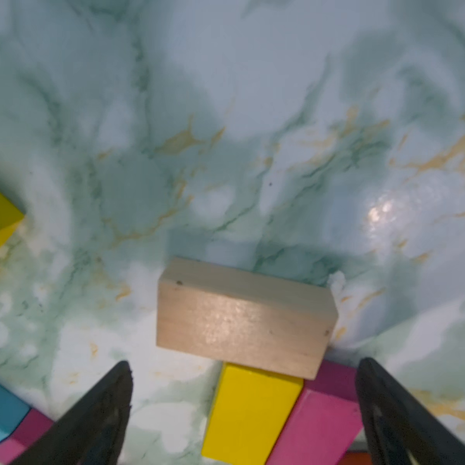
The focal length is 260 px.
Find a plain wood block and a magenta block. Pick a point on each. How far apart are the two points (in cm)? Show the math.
Plain wood block: pixel (246, 317), depth ≈ 8.8 cm
Magenta block: pixel (319, 422), depth ≈ 10.3 cm
Gap in the image plane ≈ 5.3 cm
Depth gap = 10.3 - 8.8 = 1.5 cm
Distance = √(gap in the image plane² + depth gap²) = √(5.3² + 1.5²) = 5.5 cm
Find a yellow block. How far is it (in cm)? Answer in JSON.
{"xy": [253, 410], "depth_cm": 10.5}
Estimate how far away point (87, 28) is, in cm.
7.1
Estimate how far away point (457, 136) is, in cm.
7.4
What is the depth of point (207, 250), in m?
0.095
